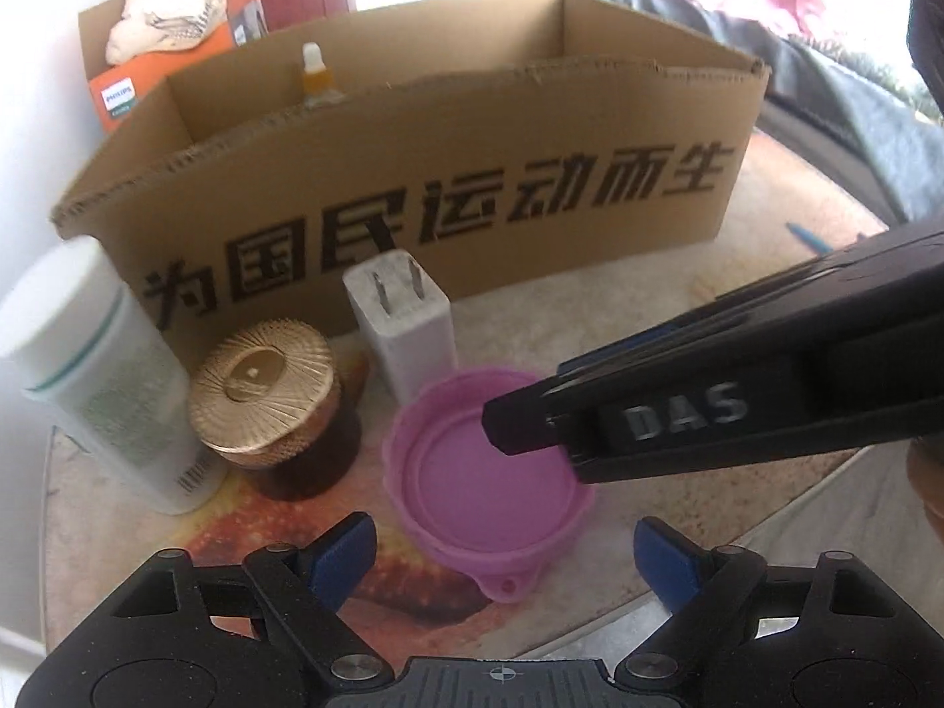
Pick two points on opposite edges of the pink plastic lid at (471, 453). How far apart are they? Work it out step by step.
Physical span ≈ 7.2 cm
Edge pixels: (437, 383), (535, 582)
Apparent span = √((535 - 437)² + (582 - 383)²) = 222 px
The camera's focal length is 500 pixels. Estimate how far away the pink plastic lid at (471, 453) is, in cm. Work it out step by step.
Distance = focal length × physical span / apparent span = 500 × 7.2 / 222 = 16.2 cm
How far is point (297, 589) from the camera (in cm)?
8.1
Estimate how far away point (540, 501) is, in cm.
15.4
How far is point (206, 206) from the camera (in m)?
0.14
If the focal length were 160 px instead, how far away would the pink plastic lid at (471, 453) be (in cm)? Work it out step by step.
Distance = focal length × physical span / apparent span = 160 × 7.2 / 222 = 5.2 cm
